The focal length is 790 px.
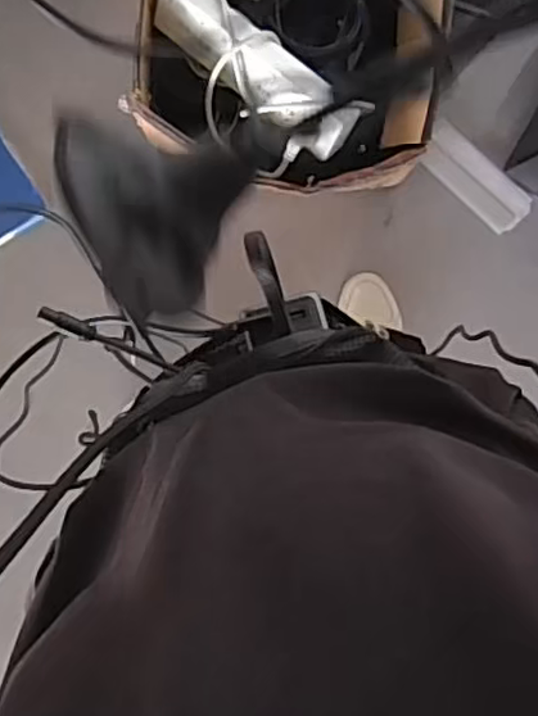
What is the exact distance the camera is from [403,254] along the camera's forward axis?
144.6 centimetres

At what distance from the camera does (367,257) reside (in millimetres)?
1446

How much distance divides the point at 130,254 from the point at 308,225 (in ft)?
3.796

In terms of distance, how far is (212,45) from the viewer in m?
1.061

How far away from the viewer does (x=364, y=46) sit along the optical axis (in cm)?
112.7

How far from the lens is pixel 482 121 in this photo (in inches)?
54.82

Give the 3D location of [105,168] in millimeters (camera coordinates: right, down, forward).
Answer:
(-46, -55, 218)

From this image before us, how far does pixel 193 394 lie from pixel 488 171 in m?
1.105

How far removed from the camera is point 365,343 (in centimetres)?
50.6

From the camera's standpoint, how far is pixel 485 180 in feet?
4.672

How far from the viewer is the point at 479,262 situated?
144.1 centimetres

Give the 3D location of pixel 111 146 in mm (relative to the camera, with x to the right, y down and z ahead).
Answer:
(-46, -62, 223)

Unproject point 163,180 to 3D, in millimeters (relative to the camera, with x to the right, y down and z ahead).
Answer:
(-30, -52, 223)

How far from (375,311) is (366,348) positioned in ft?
2.986

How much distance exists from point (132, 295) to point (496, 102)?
4.310 feet

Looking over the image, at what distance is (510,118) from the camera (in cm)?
137.6
